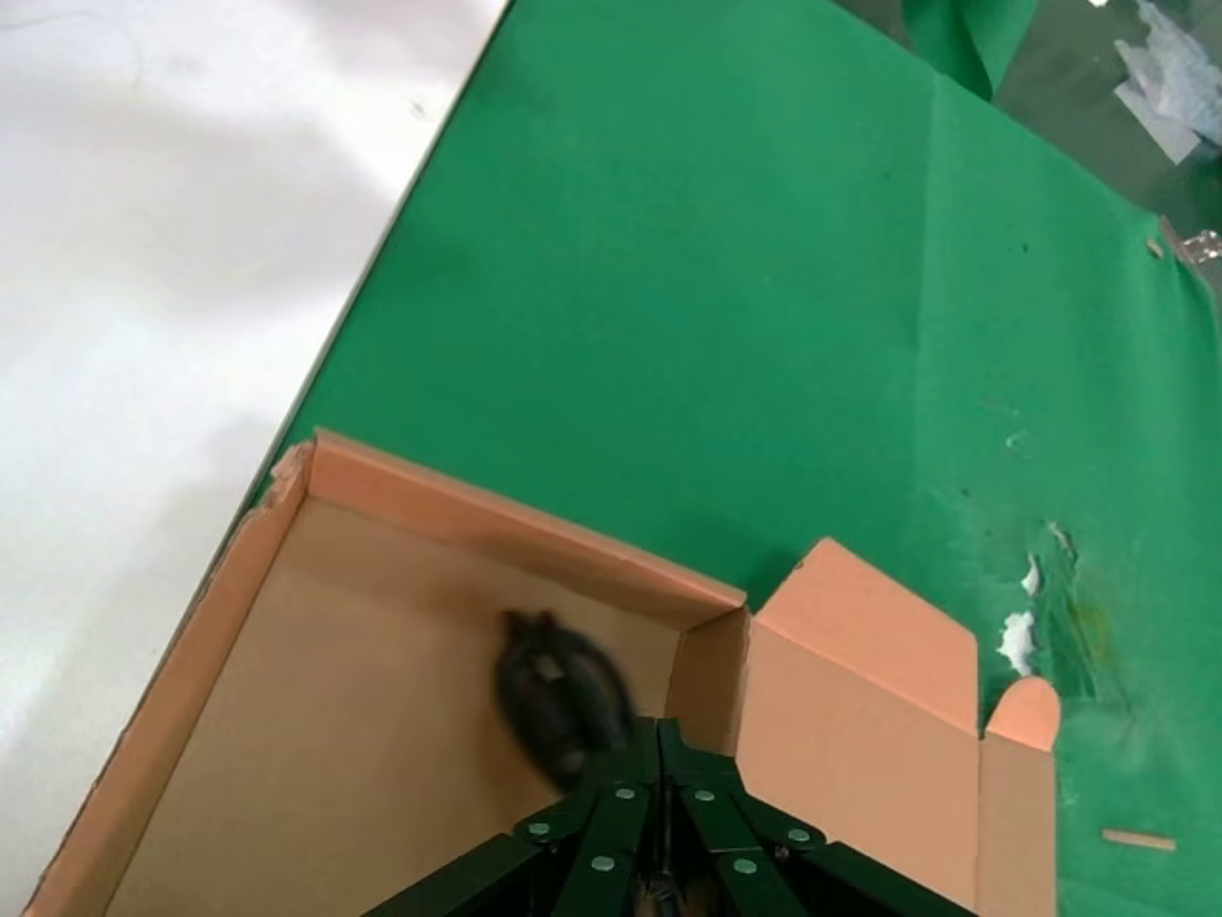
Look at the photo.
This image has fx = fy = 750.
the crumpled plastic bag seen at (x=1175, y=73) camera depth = 248.9cm
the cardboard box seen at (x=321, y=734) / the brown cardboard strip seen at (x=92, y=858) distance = 7.4cm
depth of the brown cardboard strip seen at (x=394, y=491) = 27.6cm
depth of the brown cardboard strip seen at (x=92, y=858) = 20.8cm
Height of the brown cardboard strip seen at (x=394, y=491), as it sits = 4.4cm
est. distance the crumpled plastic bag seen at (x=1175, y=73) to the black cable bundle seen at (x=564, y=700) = 322.2cm
